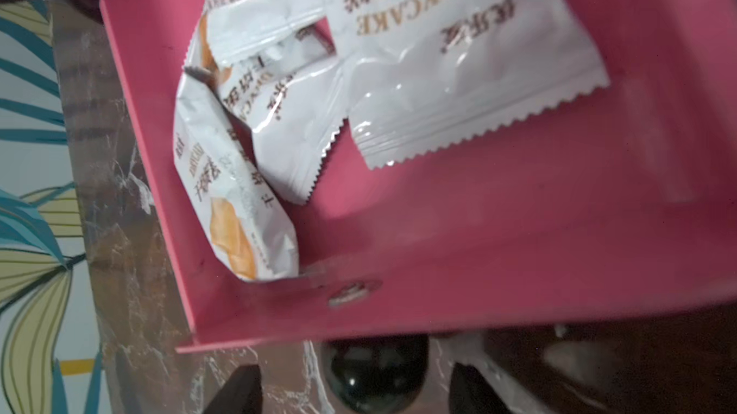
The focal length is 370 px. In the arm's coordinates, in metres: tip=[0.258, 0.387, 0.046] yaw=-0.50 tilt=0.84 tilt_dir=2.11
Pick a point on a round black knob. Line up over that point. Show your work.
Round black knob: pixel (373, 379)
Going straight down, the gripper lands at: (355, 383)
Gap right in the picture ≈ 0.007 m
Gap up in the picture ≈ 0.005 m
Picture right, in the arm's axes = (cos(yaw), sin(yaw)) = (cos(-0.50), sin(-0.50)) = (0.878, -0.479)
Picture up, in the arm's axes = (-sin(yaw), cos(yaw)) = (0.479, 0.878)
Move = gap right × picture right + gap up × picture up = 0.007 × (0.878, -0.479) + 0.005 × (0.479, 0.878) = (0.009, 0.001) m
New position = tip + move = (0.258, 0.387) + (0.009, 0.001) = (0.267, 0.388) m
Distance to move = √(0.009² + 0.001²) = 0.009 m
Lined up already (within 0.02 m)? 0.009 < 0.02, so yes
